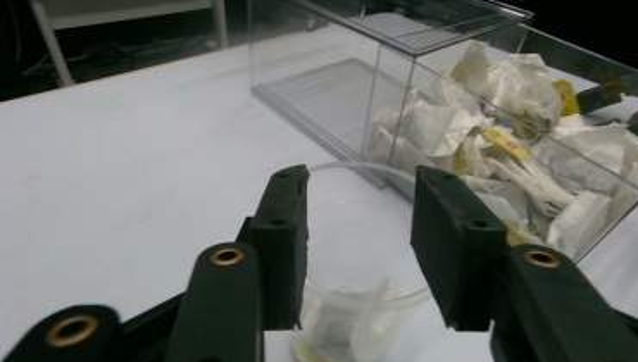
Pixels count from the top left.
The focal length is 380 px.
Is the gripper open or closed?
The gripper is open.
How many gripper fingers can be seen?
There are two gripper fingers.
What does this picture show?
A black two-fingered gripper is over a clear plastic cup on a white table, with a clear bin full of crumpled white and yellow packets behind it.
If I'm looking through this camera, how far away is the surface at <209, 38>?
About 2114 millimetres
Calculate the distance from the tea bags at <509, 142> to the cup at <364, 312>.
About 188 millimetres
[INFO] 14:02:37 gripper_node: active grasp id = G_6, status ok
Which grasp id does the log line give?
G_6
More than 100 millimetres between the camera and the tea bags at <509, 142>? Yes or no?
Yes
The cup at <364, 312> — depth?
About 102 millimetres
